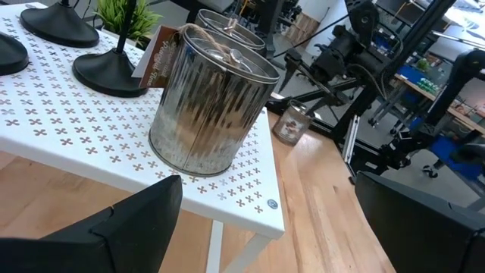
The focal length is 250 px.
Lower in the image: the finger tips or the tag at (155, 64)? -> the finger tips
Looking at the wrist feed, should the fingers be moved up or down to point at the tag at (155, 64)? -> up
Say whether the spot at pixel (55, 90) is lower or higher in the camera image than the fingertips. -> higher
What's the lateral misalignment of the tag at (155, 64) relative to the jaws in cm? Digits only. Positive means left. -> 7.7
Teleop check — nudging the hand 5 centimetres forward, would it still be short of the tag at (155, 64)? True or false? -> true
